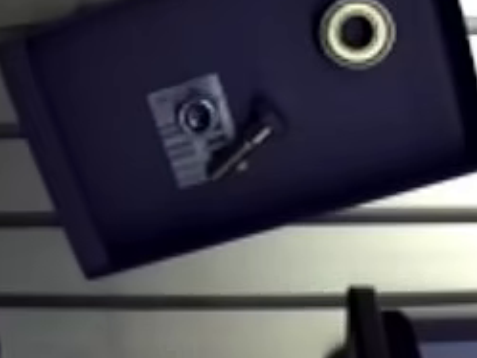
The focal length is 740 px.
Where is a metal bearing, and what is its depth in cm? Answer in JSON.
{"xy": [355, 50], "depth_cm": 33.0}
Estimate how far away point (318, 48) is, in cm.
34.1
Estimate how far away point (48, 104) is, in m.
0.345
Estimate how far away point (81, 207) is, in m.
0.346
